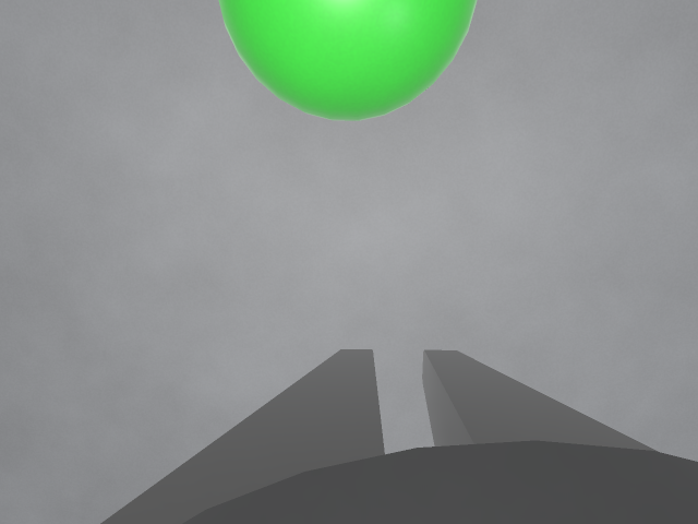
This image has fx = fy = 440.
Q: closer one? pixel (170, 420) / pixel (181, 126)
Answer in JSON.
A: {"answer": "pixel (181, 126)"}
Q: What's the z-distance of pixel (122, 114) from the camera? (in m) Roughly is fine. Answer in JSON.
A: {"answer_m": 0.16}
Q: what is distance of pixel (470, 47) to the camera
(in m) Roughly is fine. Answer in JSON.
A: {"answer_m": 0.15}
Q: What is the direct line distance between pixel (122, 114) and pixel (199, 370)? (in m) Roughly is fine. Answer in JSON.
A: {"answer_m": 0.10}
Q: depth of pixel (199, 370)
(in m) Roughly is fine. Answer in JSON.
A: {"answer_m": 0.18}
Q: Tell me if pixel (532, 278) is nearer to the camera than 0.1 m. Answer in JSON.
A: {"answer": false}
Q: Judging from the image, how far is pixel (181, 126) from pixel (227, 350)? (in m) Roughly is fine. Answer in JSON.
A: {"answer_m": 0.09}
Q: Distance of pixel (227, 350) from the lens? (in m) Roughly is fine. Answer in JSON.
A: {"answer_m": 0.18}
